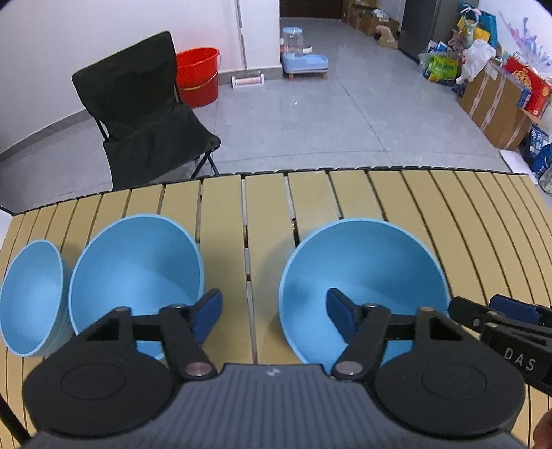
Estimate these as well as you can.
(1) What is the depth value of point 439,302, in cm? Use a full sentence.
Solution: The z-distance from the camera to point 439,302 is 18.7 cm.
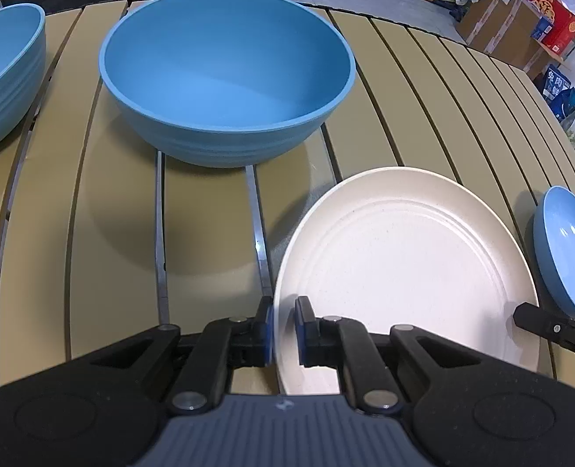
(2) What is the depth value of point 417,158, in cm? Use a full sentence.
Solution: The z-distance from the camera to point 417,158 is 24.9 cm.
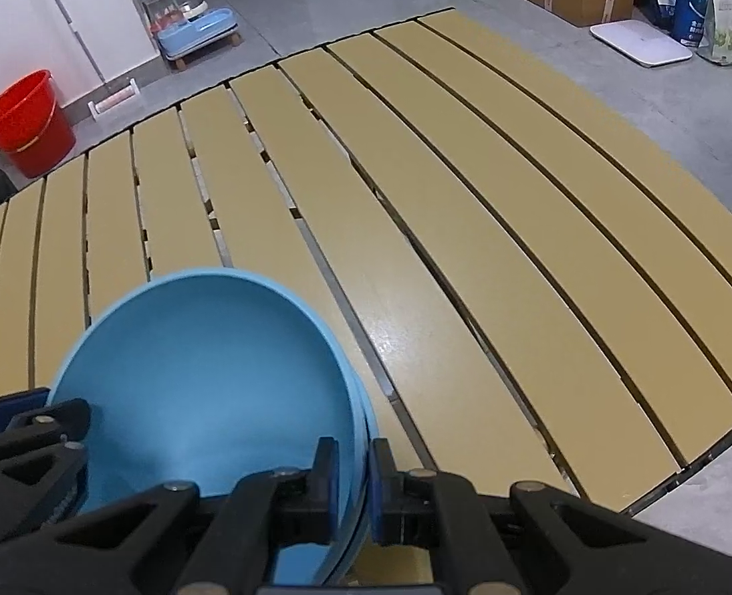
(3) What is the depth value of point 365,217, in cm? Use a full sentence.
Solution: The z-distance from the camera to point 365,217 is 33.3 cm.
